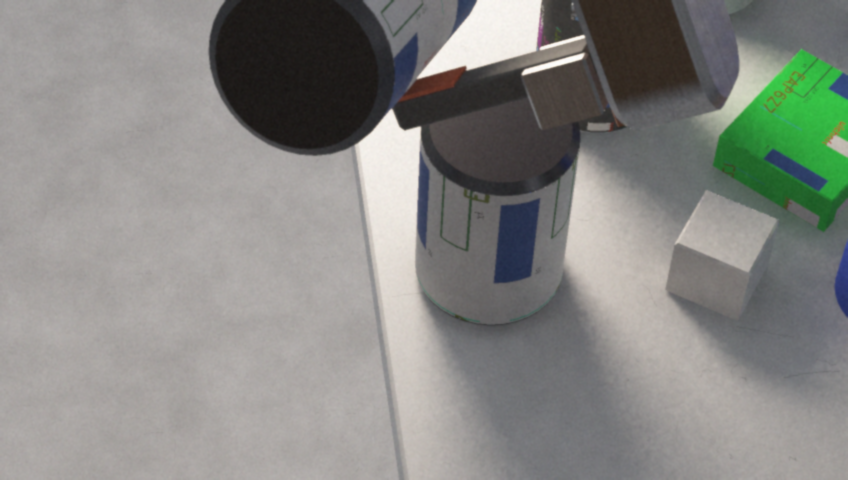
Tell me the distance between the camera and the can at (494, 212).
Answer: 935 mm
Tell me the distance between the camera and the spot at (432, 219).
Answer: 964 mm
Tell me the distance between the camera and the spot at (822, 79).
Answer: 1081 mm
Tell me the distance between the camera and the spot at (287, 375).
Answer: 1818 mm
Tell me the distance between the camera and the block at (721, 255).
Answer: 991 mm
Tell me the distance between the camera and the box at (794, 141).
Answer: 1054 mm
